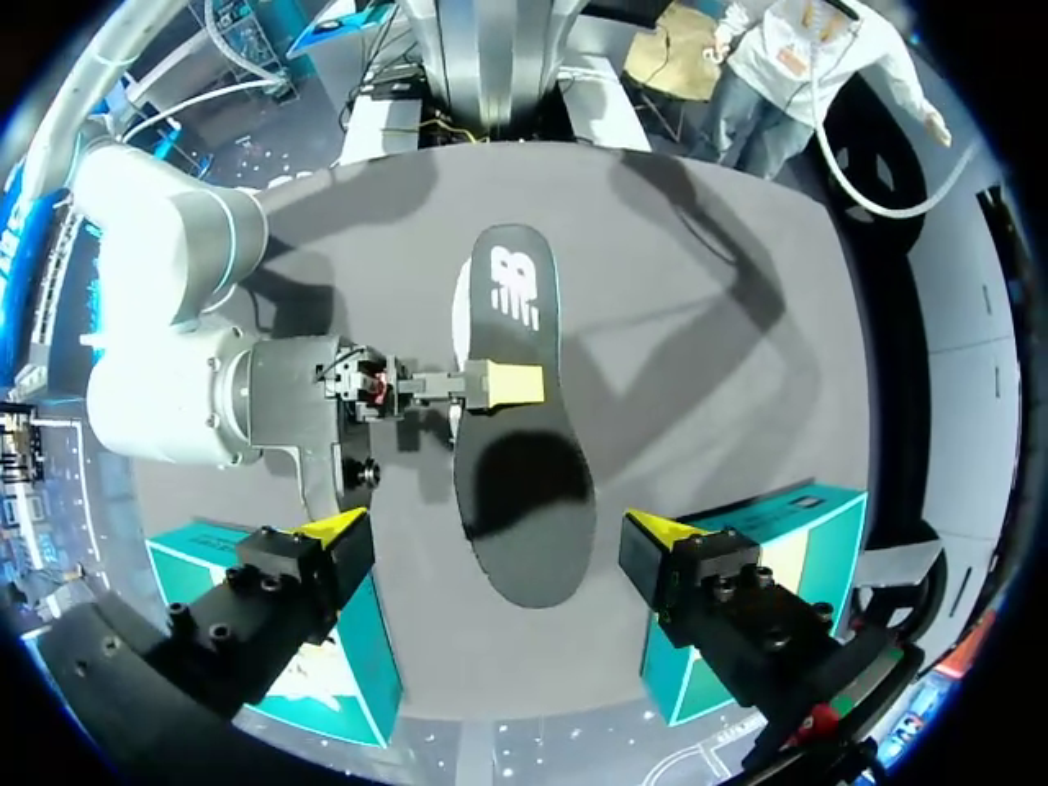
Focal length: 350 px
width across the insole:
3 inches
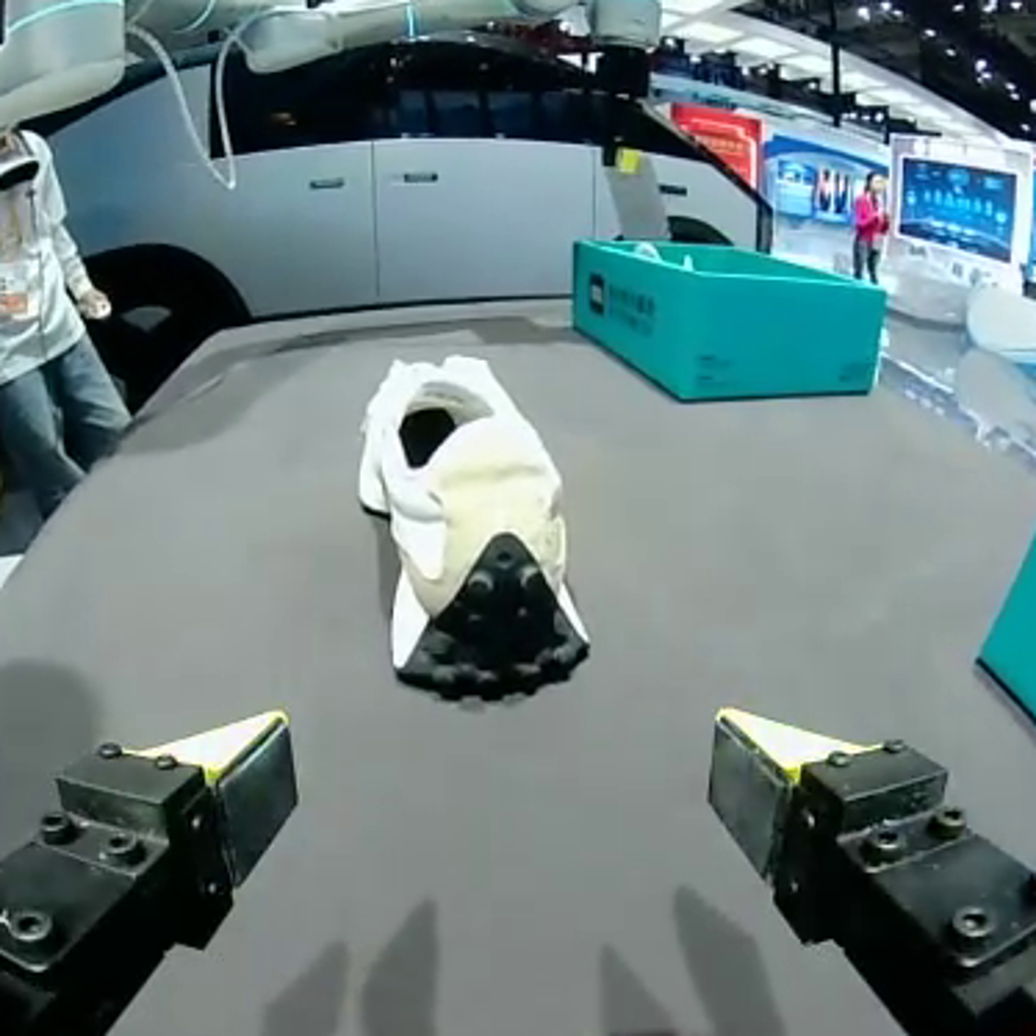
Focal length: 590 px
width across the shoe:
3 inches
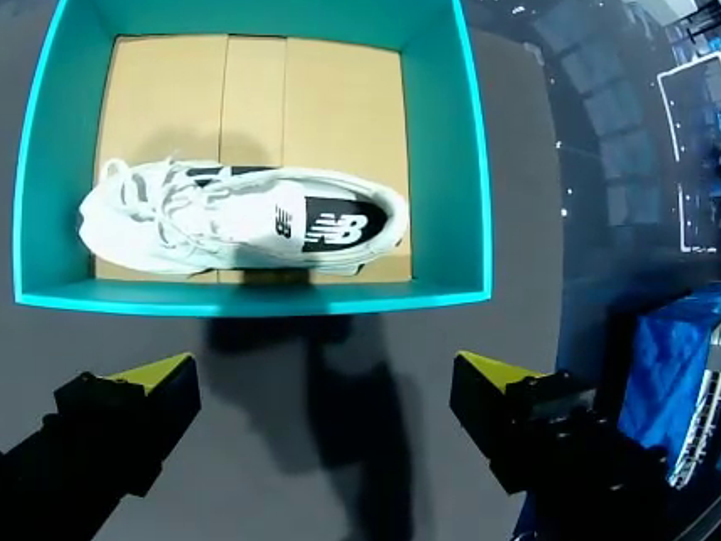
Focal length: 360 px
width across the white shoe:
3 inches
